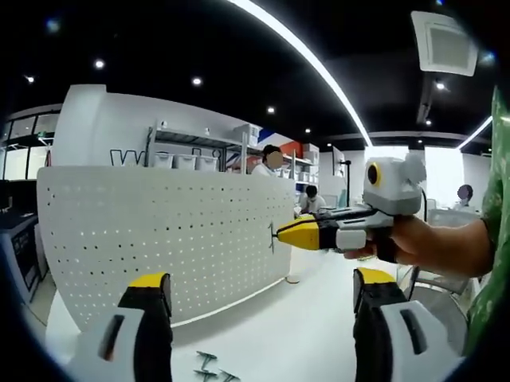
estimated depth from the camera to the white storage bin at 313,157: 4.760 meters
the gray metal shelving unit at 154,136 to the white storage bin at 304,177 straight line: 3.493 meters
